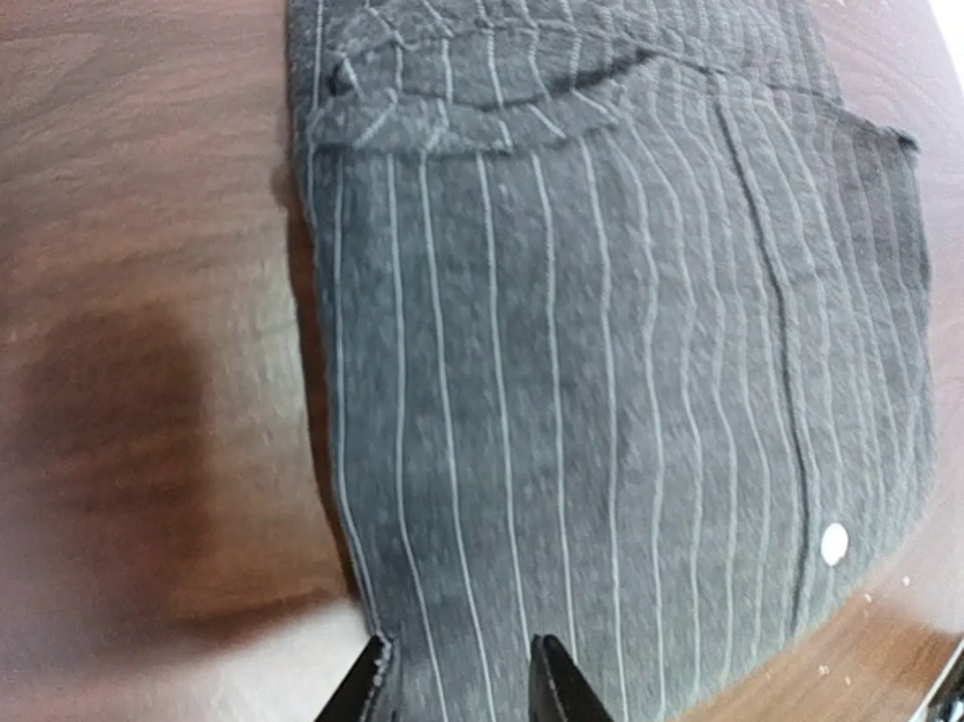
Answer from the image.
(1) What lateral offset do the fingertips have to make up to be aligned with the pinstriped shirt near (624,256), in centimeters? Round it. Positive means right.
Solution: +4
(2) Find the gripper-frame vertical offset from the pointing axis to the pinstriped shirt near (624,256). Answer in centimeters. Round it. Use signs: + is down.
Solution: -6
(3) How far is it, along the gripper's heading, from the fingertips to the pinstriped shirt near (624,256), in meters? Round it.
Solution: 0.06
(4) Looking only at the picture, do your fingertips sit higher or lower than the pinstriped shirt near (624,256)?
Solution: lower
